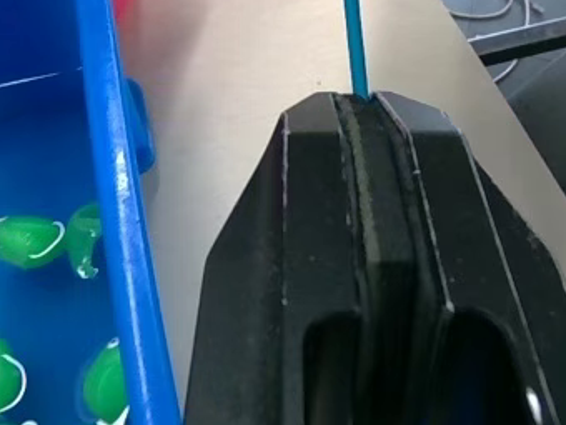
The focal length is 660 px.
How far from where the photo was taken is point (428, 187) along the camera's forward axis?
6.4 cm

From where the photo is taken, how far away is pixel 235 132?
267 millimetres

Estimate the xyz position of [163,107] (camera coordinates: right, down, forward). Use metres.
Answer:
(-0.050, -0.044, 0.275)

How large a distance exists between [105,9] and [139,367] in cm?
11.1

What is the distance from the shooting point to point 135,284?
161 mm

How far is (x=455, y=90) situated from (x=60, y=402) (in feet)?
0.65

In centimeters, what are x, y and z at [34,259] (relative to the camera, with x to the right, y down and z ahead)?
(-8.3, 1.5, 22.4)

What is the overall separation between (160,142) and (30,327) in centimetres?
8.6

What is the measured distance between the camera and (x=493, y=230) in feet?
0.21

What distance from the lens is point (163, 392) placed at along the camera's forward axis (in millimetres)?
150

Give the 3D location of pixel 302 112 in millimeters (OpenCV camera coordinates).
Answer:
(2, -12, 77)

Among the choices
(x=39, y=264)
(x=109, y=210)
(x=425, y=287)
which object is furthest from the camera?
(x=39, y=264)

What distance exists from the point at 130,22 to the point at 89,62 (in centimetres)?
12.3

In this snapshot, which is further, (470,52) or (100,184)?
(470,52)

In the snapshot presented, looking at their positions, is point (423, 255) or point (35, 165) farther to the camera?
point (35, 165)

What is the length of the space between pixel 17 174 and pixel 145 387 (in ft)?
0.42

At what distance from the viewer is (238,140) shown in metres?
0.26

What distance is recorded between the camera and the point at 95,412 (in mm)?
201

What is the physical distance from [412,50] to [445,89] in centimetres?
2.5

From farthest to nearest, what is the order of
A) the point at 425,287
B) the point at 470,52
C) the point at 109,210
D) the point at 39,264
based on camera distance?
the point at 470,52 > the point at 39,264 > the point at 109,210 > the point at 425,287

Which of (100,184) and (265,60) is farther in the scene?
(265,60)

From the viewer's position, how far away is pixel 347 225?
6.2 cm

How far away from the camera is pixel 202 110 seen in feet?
0.90
